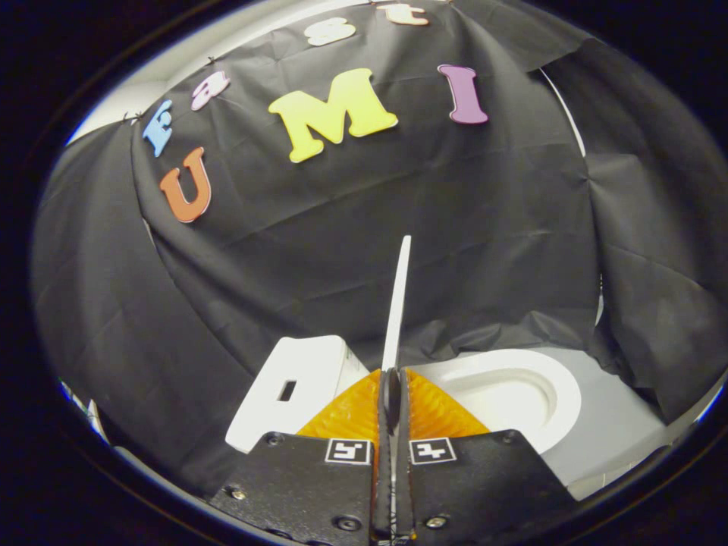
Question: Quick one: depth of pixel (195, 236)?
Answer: Roughly 95.9 cm from the viewpoint.

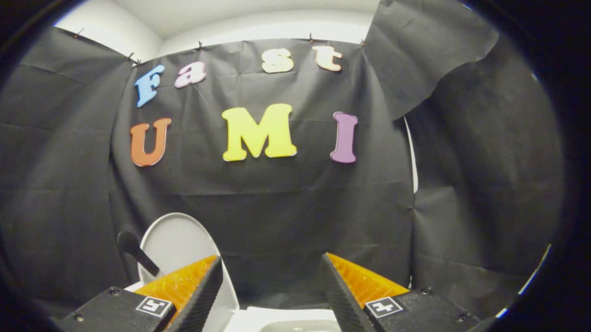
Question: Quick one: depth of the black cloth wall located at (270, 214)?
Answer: Roughly 101.3 cm from the viewpoint.

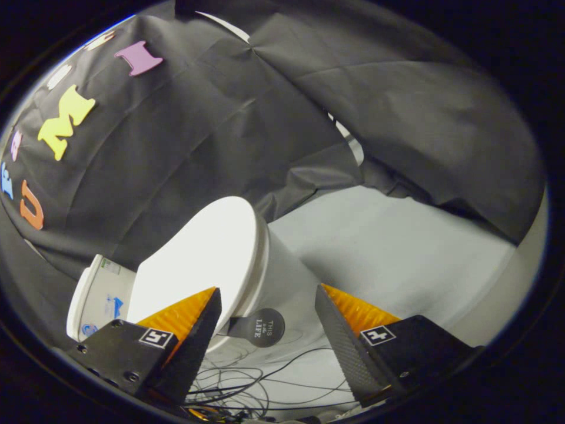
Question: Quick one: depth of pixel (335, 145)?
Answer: Roughly 84.9 cm from the viewpoint.

